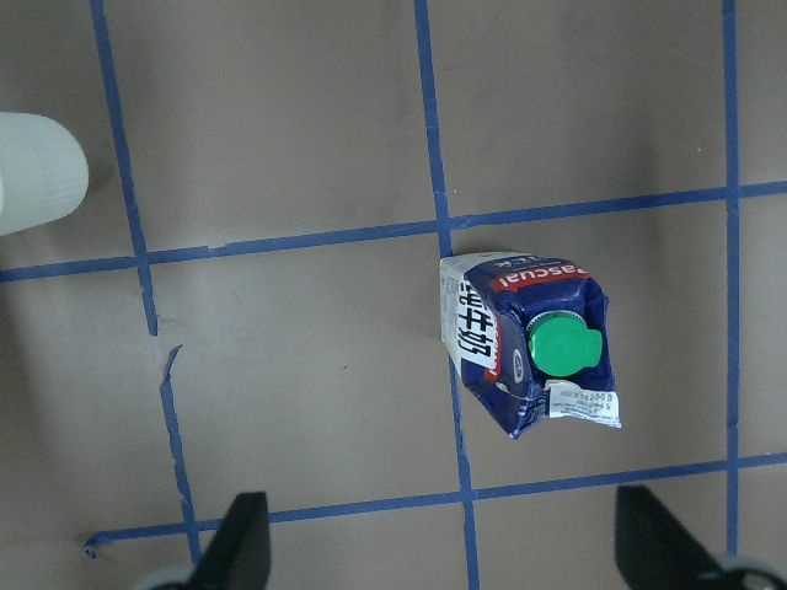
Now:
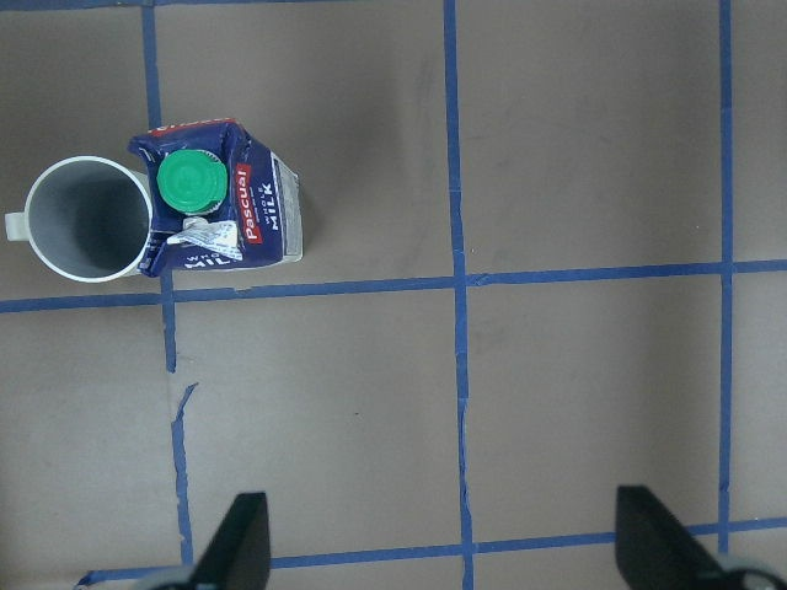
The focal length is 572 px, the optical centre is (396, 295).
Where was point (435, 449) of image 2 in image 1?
[428, 399]
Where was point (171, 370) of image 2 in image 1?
[153, 333]
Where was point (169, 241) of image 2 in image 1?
moved
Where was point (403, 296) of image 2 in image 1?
[385, 244]
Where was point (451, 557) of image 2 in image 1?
[451, 504]
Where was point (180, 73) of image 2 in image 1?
[129, 20]
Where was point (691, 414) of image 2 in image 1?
[696, 351]
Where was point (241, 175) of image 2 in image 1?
moved
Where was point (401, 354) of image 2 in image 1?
[386, 305]
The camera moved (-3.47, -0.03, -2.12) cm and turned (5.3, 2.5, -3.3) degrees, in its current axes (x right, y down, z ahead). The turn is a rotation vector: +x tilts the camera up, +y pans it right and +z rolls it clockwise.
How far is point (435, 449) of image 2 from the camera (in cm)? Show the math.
Match in image 1: (428, 399)
Lens distortion: small
Without the rotation = (428, 399) rotated by (-5.3, -2.5, 3.3) degrees = (396, 456)
Disparity in x = 396 - 435 = -39 px
Pixels from centre = 396 - 396 = 0 px
Depth = (focal length · move right - pixels from centre · move ahead) / disparity = (572 · (-3.47) - 0 · (-2.12)) / (-39) = (-1984.84 - 0) / (-39) = -1984.84 / (-39) = 50.9 cm
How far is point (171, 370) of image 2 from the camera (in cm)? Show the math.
Match in image 1: (153, 333)
Lens distortion: small
Without the rotation = (153, 333) rotated by (-5.3, -2.5, 3.3) degrees = (117, 373)
Disparity in x = 117 - 171 = -54 px
Pixels from centre = 117 - 396 = -279 px
Depth = (focal length · move right - pixels from centre · move ahead) / disparity = (572 · (-3.47) - (-279) · (-2.12)) / (-54) = (-1984.84 - 591.48) / (-54) = -2576.32 / (-54) = 47.7 cm
